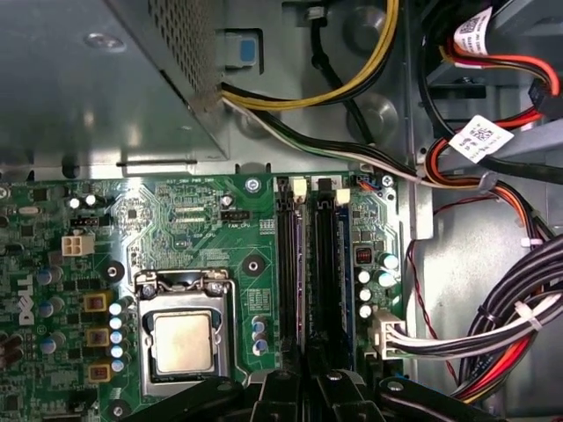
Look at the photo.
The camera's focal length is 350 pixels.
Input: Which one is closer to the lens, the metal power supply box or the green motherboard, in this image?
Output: the metal power supply box
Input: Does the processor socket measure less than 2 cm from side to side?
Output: no
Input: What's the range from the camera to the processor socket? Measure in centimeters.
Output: 18.1 cm
